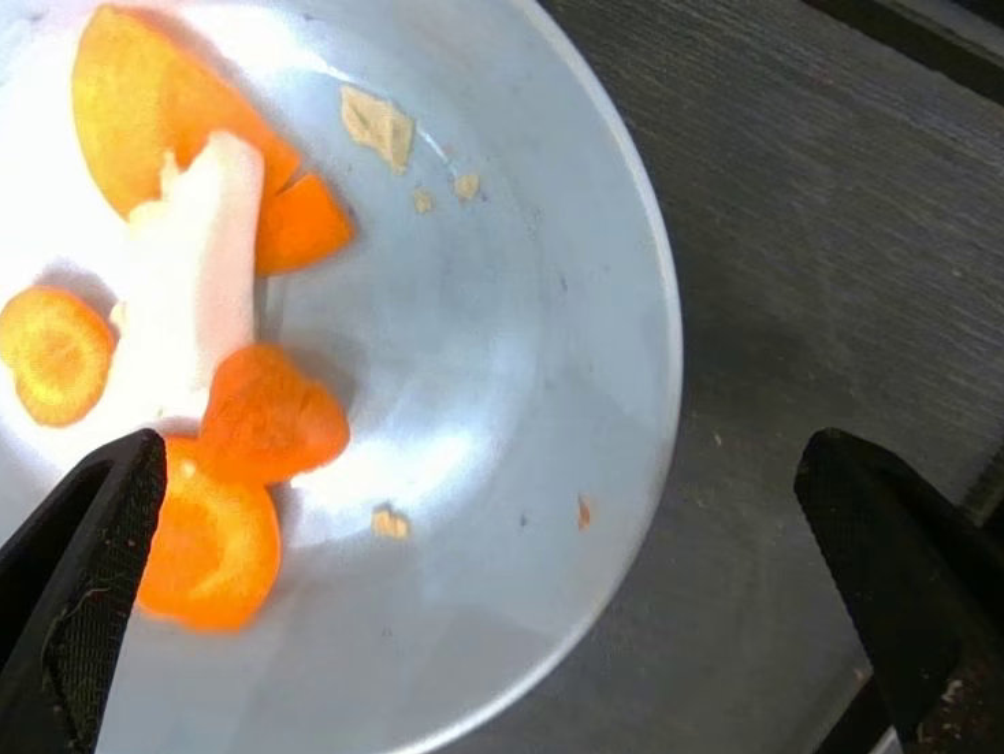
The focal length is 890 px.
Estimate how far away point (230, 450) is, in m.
0.147
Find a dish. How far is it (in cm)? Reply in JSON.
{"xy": [427, 344], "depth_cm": 15.7}
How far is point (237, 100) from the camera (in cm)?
13.9
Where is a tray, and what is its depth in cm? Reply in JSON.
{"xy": [839, 273], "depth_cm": 15.3}
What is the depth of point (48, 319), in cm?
14.6
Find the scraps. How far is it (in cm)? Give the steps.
Position in the image: (216, 548)
Edges: (199, 631), (227, 483)
Span in the image = sqrt((227 - 199)^2 + (631 - 483)^2) = 151 px
True span: about 2.7 cm
Depth = focal length * true span / span in the image = 890 * 2.7 / 151 = 15.9 cm
